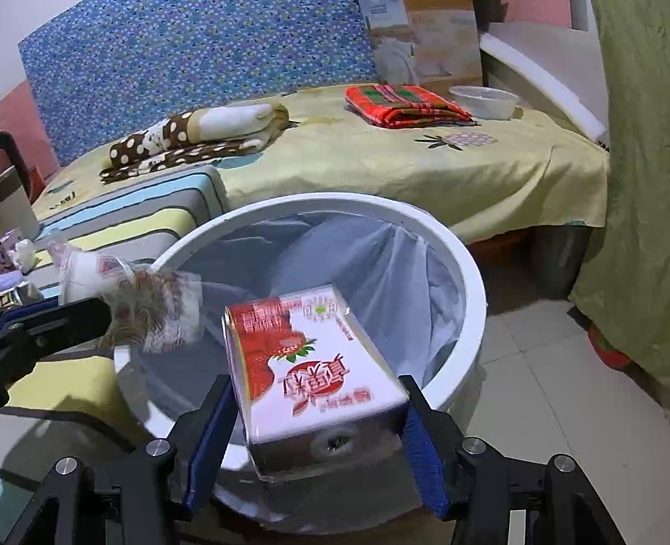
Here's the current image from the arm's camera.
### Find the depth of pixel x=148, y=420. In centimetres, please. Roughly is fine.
13 centimetres

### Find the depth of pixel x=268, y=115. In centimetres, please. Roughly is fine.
71 centimetres

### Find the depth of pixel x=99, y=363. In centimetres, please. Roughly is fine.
17 centimetres

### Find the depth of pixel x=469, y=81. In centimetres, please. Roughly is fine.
101 centimetres

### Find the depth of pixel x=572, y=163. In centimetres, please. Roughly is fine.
55 centimetres

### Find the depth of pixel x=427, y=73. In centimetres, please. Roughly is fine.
96 centimetres

